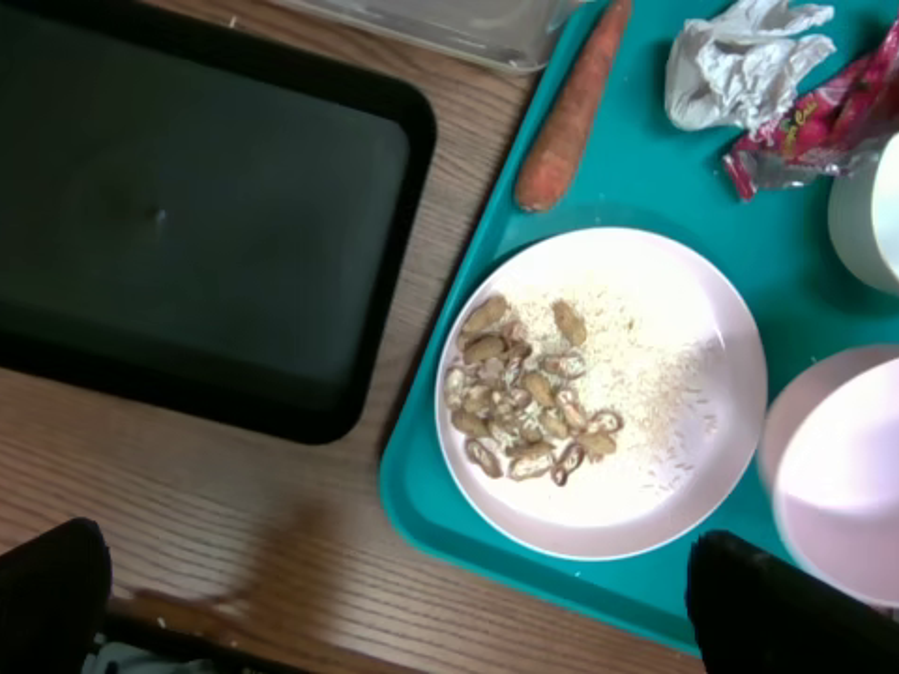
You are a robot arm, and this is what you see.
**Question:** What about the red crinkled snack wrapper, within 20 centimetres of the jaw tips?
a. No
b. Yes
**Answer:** a

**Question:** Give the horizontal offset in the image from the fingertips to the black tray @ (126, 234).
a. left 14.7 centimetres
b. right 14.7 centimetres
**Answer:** a

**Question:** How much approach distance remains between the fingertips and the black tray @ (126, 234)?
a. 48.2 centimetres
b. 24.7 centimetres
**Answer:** b

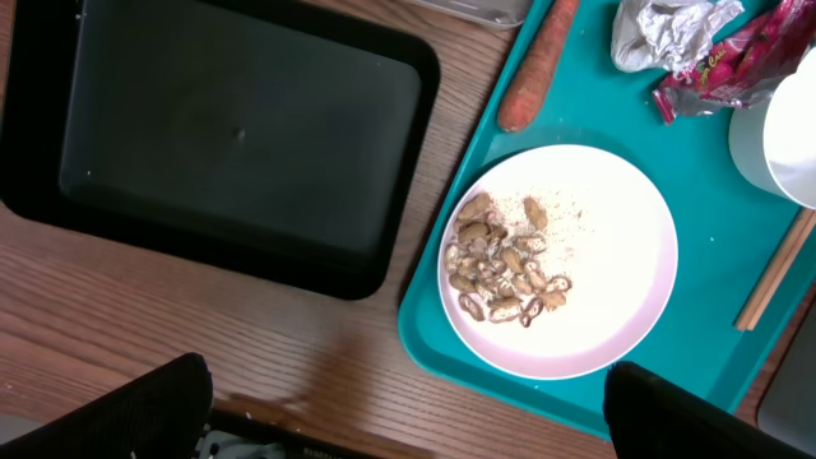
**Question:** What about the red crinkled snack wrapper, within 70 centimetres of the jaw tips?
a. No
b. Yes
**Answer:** b

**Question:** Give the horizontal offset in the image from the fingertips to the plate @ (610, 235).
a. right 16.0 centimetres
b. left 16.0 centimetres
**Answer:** a

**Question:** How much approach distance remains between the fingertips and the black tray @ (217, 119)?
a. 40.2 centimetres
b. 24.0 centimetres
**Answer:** b

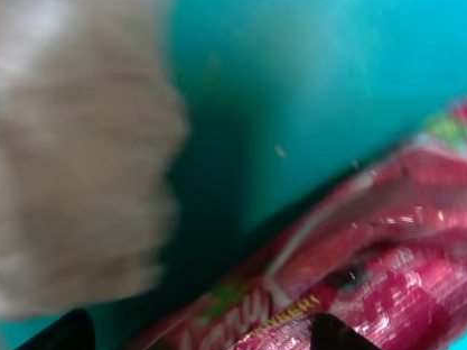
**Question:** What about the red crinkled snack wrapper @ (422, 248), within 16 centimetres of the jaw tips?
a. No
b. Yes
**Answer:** b

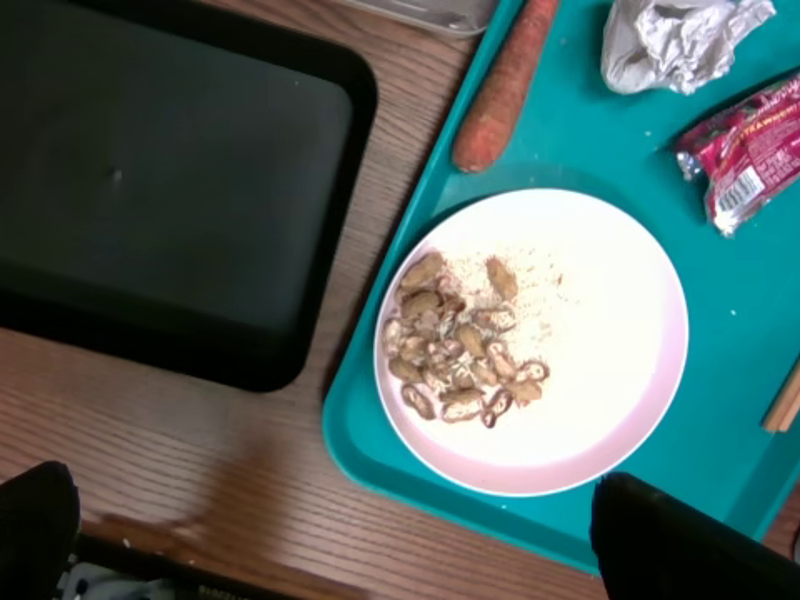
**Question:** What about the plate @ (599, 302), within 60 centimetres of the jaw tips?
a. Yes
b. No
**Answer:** a

